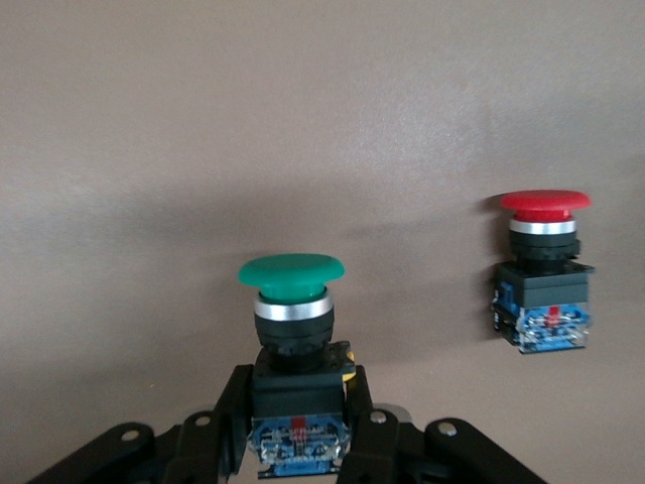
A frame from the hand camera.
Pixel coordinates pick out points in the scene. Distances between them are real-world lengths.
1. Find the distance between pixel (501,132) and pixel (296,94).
4.2 inches
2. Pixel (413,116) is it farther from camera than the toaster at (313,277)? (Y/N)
not in this picture
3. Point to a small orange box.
small orange box not found
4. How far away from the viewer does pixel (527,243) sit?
7.3 inches
